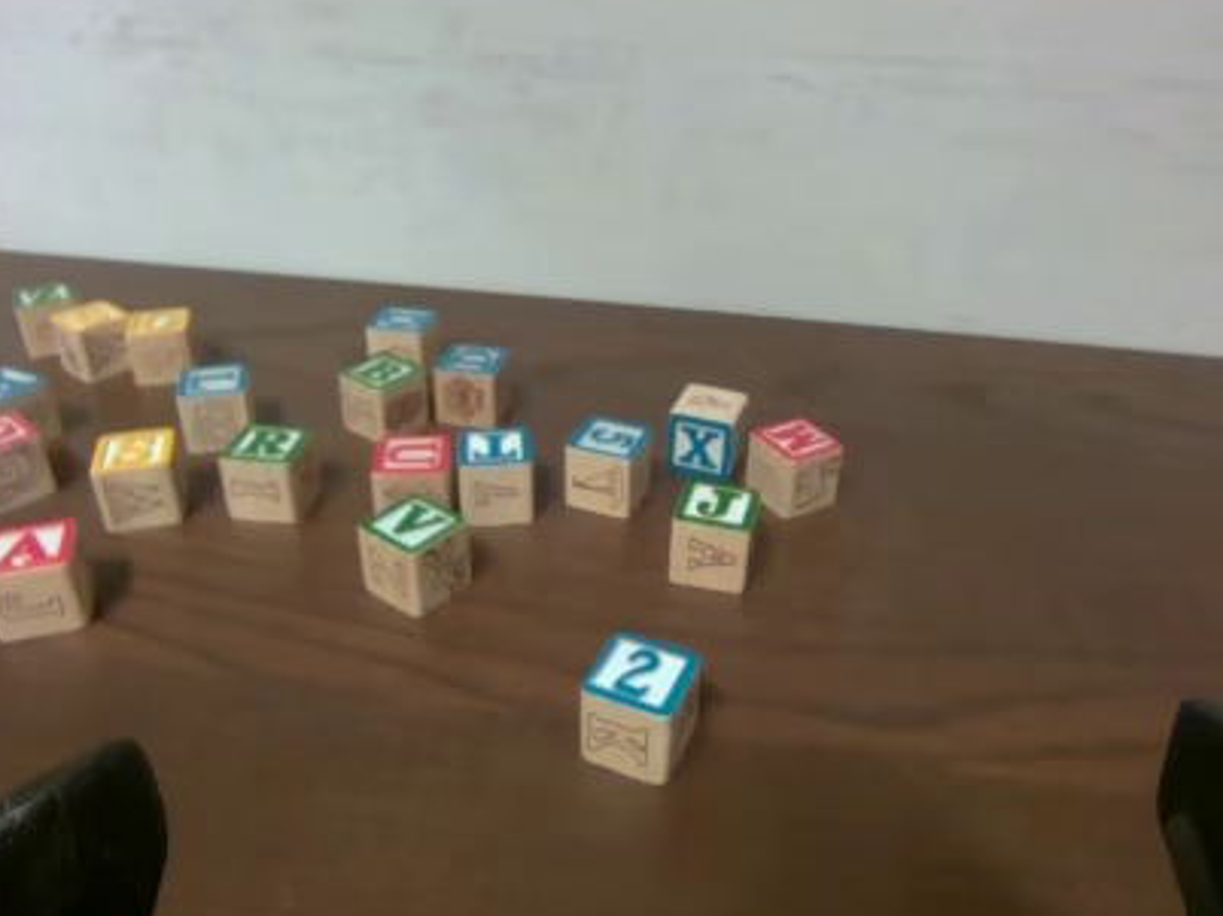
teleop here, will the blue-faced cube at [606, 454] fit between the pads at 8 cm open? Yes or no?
Yes
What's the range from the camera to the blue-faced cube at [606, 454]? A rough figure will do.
41 cm
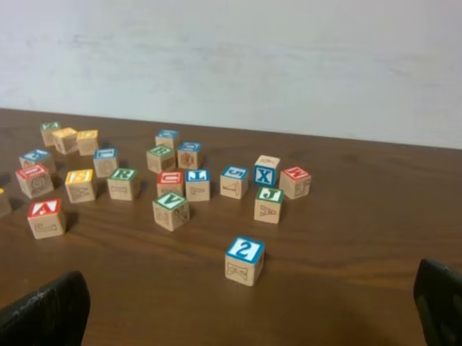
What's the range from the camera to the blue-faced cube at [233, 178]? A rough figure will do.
41 cm
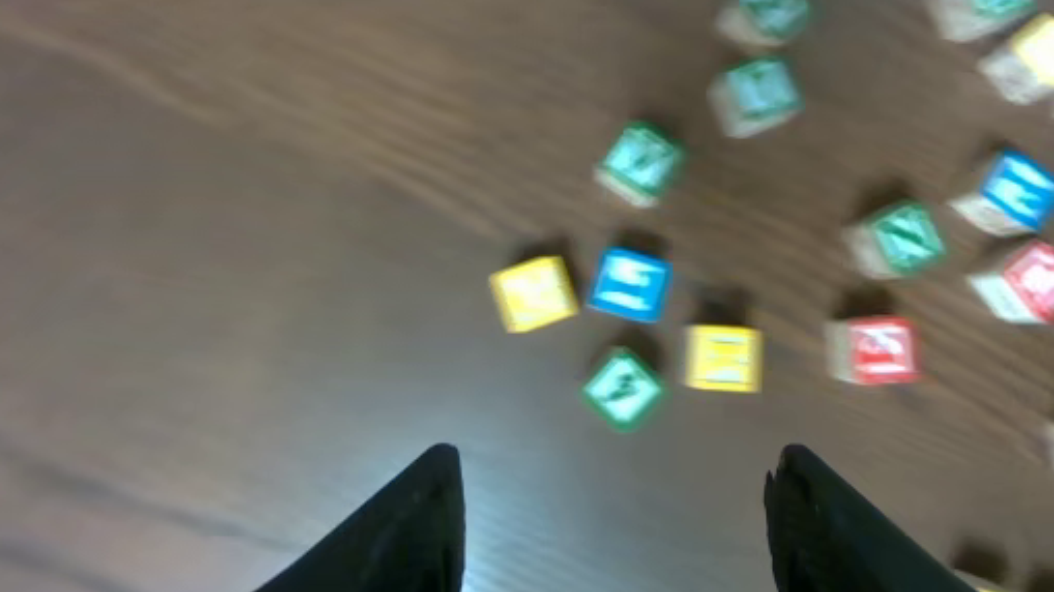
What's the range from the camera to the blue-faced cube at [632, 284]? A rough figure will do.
33 cm
